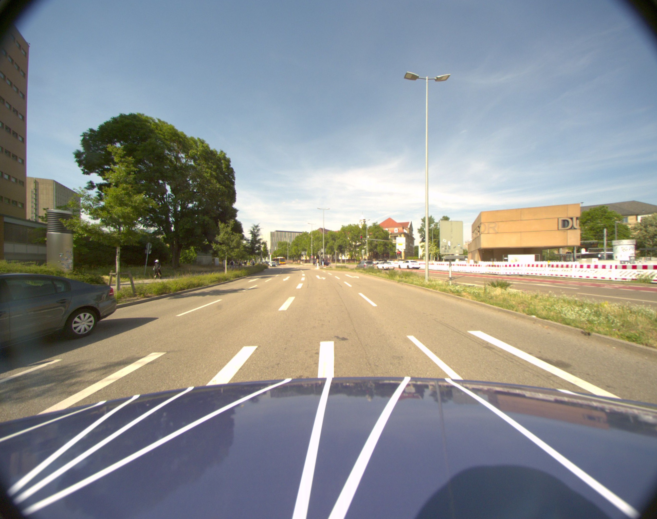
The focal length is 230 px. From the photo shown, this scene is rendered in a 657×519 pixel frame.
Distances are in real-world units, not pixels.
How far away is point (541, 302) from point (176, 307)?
13.3m

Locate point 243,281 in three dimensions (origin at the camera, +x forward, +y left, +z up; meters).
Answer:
(20.83, 7.81, -1.72)

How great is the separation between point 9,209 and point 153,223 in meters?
30.5

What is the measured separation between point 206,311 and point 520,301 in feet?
35.2

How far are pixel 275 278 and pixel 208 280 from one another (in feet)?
24.3

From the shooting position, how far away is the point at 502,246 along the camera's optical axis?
94.0 ft

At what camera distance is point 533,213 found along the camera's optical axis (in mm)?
27253

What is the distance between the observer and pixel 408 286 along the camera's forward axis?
12.6 meters

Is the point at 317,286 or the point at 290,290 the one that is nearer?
the point at 290,290

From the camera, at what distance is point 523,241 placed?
90.9ft

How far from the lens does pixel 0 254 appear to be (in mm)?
17038

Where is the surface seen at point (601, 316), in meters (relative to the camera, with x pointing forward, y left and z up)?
(5.82, -6.84, -1.38)

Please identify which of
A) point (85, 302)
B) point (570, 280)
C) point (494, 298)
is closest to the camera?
point (85, 302)

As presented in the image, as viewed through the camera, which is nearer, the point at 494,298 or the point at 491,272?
the point at 494,298

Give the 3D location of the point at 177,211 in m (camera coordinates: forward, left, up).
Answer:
(26.32, 17.42, 5.80)

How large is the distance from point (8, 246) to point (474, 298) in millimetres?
31845

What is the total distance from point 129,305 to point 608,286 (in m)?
23.3

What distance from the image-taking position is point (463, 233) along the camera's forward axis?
36.7 feet

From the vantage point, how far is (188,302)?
32.7 feet

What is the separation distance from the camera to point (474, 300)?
25.3 ft

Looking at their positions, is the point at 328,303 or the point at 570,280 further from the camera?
the point at 570,280

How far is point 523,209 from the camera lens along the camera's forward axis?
90.7 feet

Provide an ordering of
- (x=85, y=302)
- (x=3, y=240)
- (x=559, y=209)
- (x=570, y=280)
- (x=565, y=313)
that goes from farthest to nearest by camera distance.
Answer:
1. (x=559, y=209)
2. (x=3, y=240)
3. (x=570, y=280)
4. (x=565, y=313)
5. (x=85, y=302)
